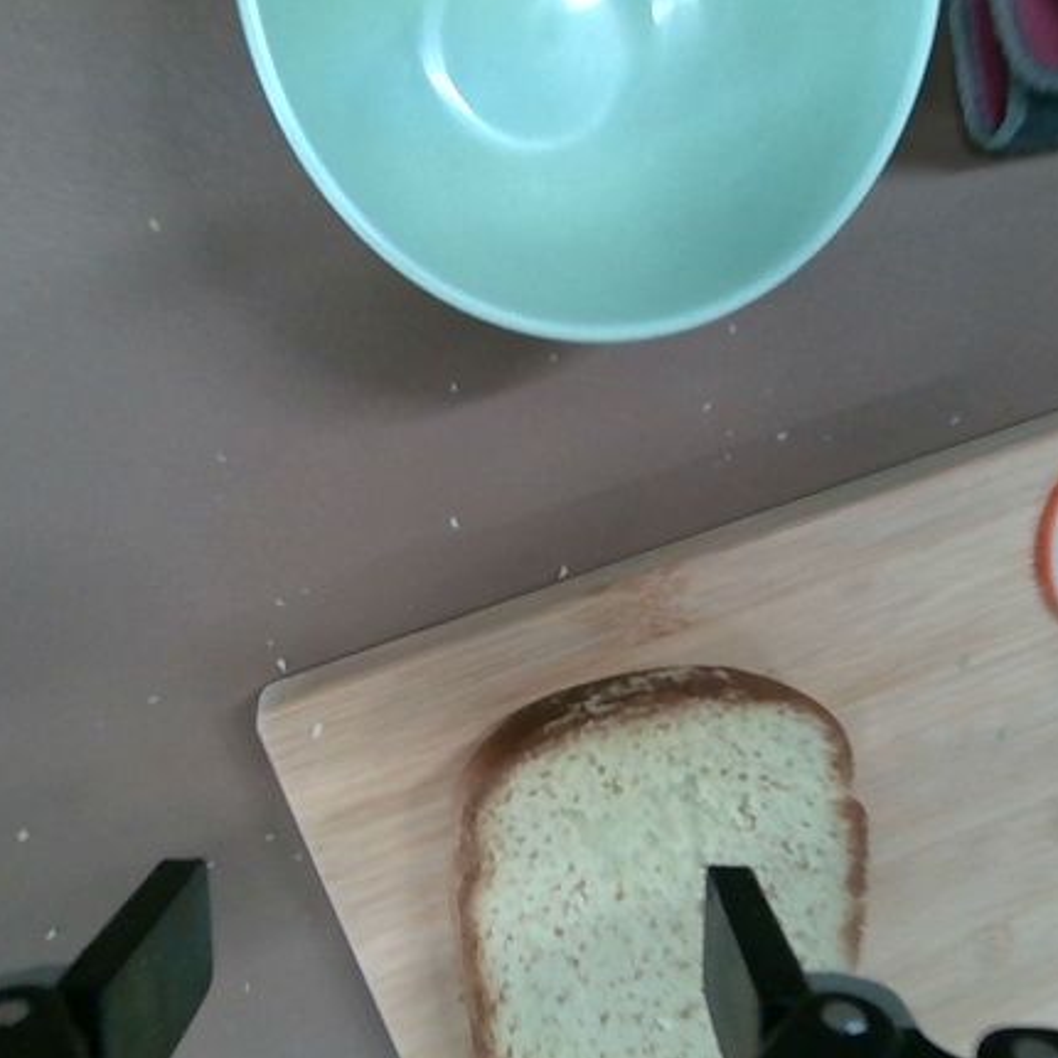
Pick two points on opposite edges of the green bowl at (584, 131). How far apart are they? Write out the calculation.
Physical size ≈ 10.5 cm
Opposite edges: (291, 150), (894, 150)
Apparent size = 894 - 291 = 603 px
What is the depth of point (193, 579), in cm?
22.2
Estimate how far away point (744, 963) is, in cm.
12.1
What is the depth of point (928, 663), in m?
0.26
